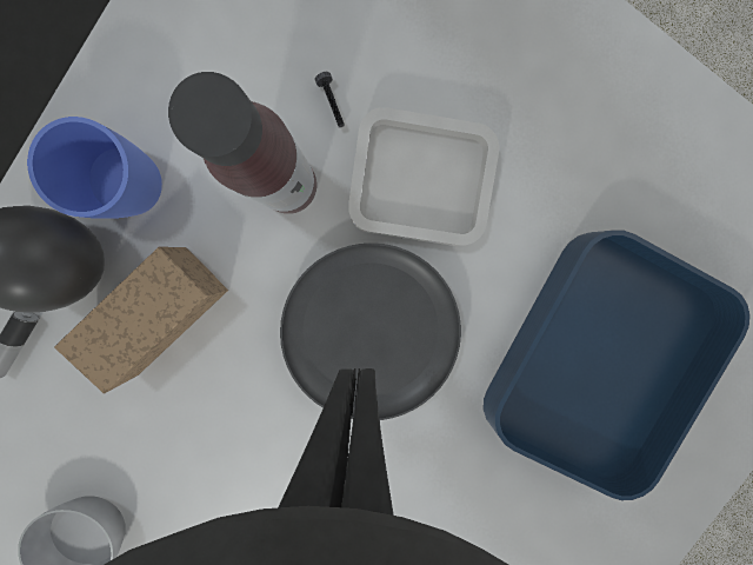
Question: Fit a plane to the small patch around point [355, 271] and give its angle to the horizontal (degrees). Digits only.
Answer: 1

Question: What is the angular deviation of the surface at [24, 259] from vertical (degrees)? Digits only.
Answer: 54

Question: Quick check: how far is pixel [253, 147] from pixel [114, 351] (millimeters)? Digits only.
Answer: 177

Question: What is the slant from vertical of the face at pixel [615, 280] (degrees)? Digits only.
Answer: 90

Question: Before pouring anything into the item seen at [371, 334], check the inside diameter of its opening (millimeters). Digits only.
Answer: 129

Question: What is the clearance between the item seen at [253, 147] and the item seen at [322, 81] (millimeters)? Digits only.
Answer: 33

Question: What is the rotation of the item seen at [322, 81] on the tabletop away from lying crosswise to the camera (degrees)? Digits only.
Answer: 69

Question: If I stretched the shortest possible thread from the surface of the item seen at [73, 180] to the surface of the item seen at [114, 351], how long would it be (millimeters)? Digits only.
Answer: 32

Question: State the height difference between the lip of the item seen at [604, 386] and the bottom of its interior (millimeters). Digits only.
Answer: 21

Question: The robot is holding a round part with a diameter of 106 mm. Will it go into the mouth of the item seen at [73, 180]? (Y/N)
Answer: N.

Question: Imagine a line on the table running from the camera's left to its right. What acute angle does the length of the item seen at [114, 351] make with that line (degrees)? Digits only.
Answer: 43

